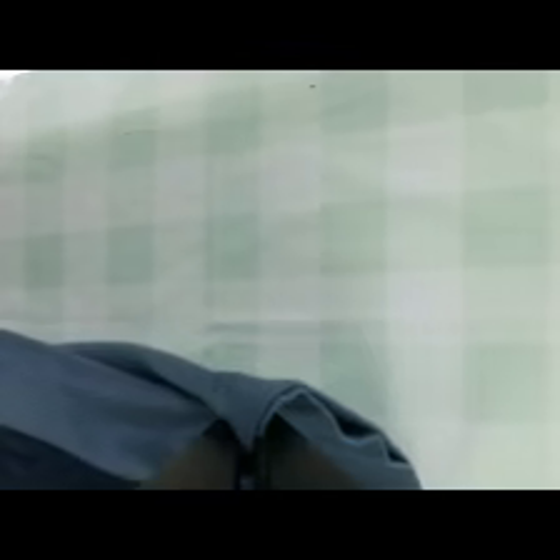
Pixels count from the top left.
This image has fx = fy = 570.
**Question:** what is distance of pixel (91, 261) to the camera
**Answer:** About 424 millimetres.

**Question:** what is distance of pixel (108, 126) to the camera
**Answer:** About 423 millimetres.

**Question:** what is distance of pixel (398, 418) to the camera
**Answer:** About 327 millimetres.

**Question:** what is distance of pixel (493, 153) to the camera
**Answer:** About 309 millimetres.

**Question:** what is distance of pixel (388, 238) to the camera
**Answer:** About 331 millimetres.

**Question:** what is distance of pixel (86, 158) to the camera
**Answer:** About 431 millimetres.

